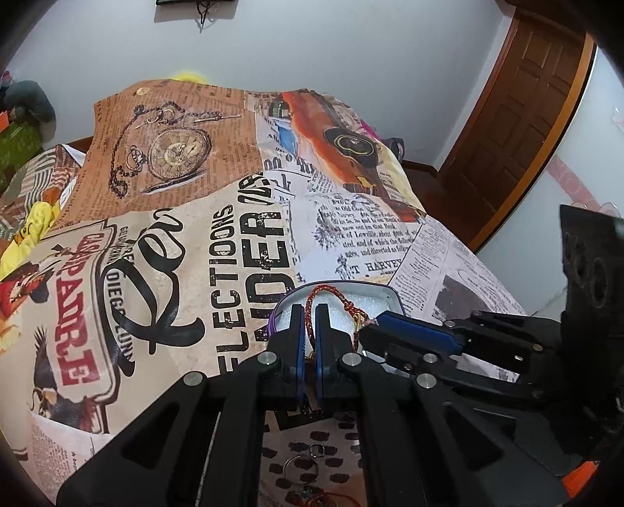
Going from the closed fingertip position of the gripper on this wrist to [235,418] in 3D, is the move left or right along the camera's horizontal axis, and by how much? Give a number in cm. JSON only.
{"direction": "left", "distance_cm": 2.1}

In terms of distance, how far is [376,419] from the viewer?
5.1 cm

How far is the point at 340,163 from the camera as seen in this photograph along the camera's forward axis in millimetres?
537

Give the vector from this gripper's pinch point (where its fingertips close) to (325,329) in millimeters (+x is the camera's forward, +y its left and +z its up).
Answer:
(-33, -6, 2)

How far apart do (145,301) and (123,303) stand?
2.1 centimetres

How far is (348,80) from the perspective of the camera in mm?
1168

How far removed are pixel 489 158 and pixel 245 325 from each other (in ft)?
6.720

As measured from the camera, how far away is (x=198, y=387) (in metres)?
0.062

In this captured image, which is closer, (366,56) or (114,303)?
(114,303)

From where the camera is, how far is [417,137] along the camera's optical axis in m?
1.668

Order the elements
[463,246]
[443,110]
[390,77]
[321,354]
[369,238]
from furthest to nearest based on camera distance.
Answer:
[443,110]
[390,77]
[463,246]
[369,238]
[321,354]

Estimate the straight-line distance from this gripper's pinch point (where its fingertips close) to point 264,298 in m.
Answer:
0.065

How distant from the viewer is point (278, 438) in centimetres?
11.0

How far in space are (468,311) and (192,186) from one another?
0.426 m

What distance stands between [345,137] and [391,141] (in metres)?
1.053

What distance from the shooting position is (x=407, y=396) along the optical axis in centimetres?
6.3

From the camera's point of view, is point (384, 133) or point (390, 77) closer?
point (390, 77)

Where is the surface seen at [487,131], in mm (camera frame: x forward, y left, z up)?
(1345, -1390, 953)

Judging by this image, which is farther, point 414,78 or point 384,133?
point 384,133

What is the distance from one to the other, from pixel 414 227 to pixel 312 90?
1.954 feet

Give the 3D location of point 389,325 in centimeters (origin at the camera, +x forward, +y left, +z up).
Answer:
(13.7, -4.7, -4.5)

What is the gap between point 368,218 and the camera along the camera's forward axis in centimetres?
27.7

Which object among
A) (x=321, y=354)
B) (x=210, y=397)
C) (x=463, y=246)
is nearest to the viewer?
(x=210, y=397)

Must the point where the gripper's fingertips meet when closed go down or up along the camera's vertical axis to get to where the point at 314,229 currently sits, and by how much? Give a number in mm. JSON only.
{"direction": "up", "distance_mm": 57}

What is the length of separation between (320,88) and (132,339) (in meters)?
1.472

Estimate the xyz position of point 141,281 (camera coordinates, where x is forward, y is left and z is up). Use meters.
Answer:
(0.174, 0.153, -0.027)

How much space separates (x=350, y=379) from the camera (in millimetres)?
72
